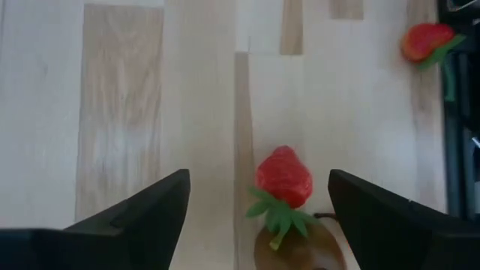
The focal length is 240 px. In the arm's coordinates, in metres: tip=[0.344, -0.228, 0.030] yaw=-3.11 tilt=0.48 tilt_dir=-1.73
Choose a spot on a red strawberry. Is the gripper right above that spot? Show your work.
Red strawberry: pixel (284, 178)
Where the gripper would land: (257, 178)
Offset right in the picture ≈ 0.013 m
Offset up in the picture ≈ 0.001 m
Picture right, in the arm's axes = (cos(yaw), sin(yaw)) = (cos(-3.11), sin(-3.11)) = (-1.000, -0.032)
Picture up, in the arm's axes = (-sin(yaw), cos(yaw)) = (0.032, -1.000)
Move = offset right × picture right + offset up × picture up = 0.013 × (-1.000, -0.032) + 0.001 × (0.032, -1.000) = (-0.013, -0.001) m
Goal = tip + move = (0.344, -0.228) + (-0.013, -0.001) = (0.331, -0.229) m
Distance to move = √((-0.013)² + (-0.001)²) = 0.013 m
Lined up (within 0.02 m)? 0.013 < 0.02, so yes
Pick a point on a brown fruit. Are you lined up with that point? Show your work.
Brown fruit: pixel (299, 251)
Where the gripper would land: (257, 178)
Offset right in the picture ≈ 0.020 m
Offset up in the picture ≈ -0.036 m
Picture right, in the arm's axes = (cos(yaw), sin(yaw)) = (cos(-3.11), sin(-3.11)) = (-1.000, -0.032)
Picture up, in the arm's axes = (-sin(yaw), cos(yaw)) = (0.032, -1.000)
Move = offset right × picture right + offset up × picture up = 0.020 × (-1.000, -0.032) + (-0.036) × (0.032, -1.000) = (-0.021, 0.035) m
Goal = tip + move = (0.344, -0.228) + (-0.021, 0.035) = (0.323, -0.193) m
Distance to move = √((-0.021)² + 0.035²) = 0.041 m
Lined up (within 0.02 m)? 0.041 ≥ 0.02, so no
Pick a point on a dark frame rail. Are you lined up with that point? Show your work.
Dark frame rail: pixel (459, 112)
Where the gripper would land: (257, 178)
Offset right in the picture ≈ 0.143 m
Offset up in the picture ≈ 0.041 m
Picture right, in the arm's axes = (cos(yaw), sin(yaw)) = (cos(-3.11), sin(-3.11)) = (-1.000, -0.032)
Picture up, in the arm's axes = (-sin(yaw), cos(yaw)) = (0.032, -1.000)
Move = offset right × picture right + offset up × picture up = 0.143 × (-1.000, -0.032) + 0.041 × (0.032, -1.000) = (-0.142, -0.046) m
Goal = tip + move = (0.344, -0.228) + (-0.142, -0.046) = (0.202, -0.274) m
Distance to move = √((-0.142)² + (-0.046)²) = 0.149 m
Lined up (within 0.02 m)? 0.149 ≥ 0.02, so no
